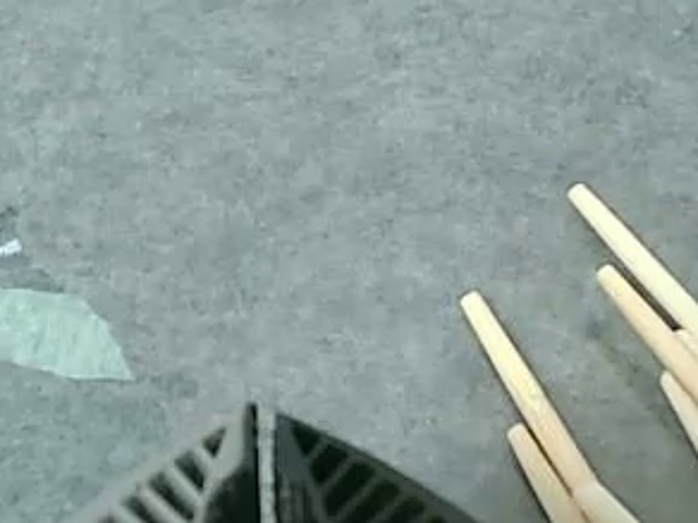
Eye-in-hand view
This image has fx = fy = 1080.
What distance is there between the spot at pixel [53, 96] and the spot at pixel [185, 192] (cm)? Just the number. 4.8
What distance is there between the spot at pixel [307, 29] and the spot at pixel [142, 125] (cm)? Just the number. 4.8
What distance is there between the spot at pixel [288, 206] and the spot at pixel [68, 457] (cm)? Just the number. 7.2
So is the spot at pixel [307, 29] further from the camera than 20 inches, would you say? No.
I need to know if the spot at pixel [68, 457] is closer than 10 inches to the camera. Yes.
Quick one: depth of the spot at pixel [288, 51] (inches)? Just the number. 10.5
